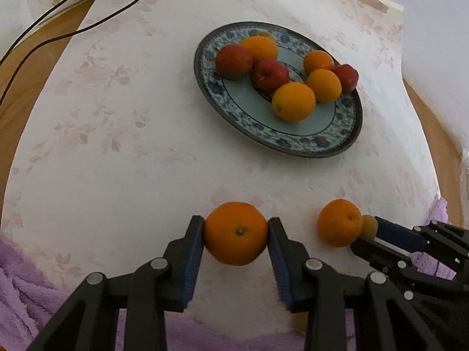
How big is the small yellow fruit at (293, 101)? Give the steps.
Physical size ≈ 3.2 cm
Endpoints: (279, 87), (308, 116)
Size in the image = √((308 - 279)² + (116 - 87)²) = 41 px
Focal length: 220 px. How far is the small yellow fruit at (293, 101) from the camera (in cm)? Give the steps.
Distance from the camera = focal length · physical size / size in the image = 220 · 3.2 / 41 = 17.2 cm
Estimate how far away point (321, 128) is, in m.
0.189
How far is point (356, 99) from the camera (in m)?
0.204
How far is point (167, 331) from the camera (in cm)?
10.0
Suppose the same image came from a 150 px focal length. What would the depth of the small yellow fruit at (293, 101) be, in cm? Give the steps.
Distance from the camera = focal length · physical size / size in the image = 150 · 3.2 / 41 = 11.7 cm
